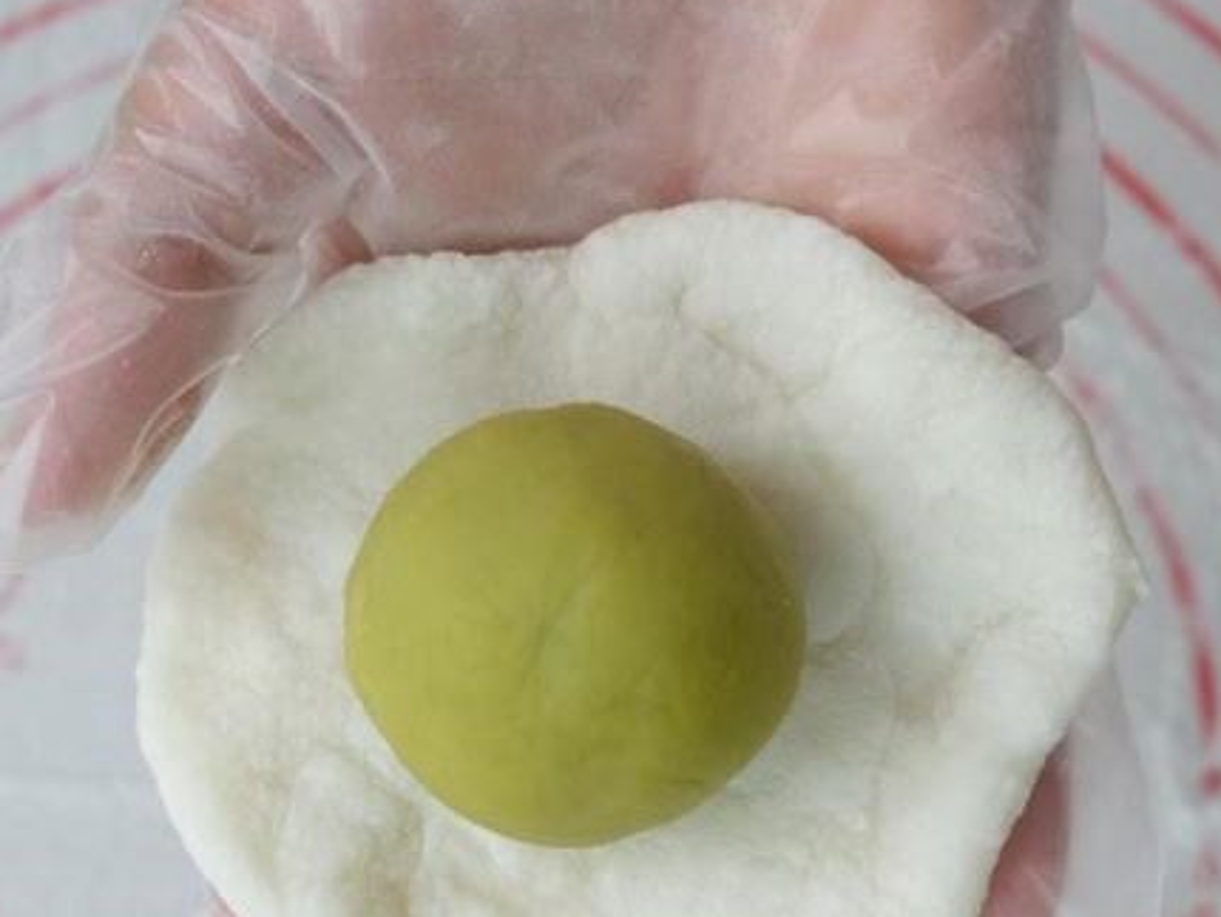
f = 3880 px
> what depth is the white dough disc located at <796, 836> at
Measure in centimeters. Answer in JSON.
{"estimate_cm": 40.1}
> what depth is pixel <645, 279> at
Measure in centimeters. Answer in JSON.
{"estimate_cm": 40.4}
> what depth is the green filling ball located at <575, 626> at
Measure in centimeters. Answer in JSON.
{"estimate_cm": 36.8}
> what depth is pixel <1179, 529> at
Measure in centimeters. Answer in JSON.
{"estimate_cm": 49.4}
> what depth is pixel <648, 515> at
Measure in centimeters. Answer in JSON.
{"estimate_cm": 36.9}
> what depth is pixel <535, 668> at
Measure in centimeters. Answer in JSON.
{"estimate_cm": 36.9}
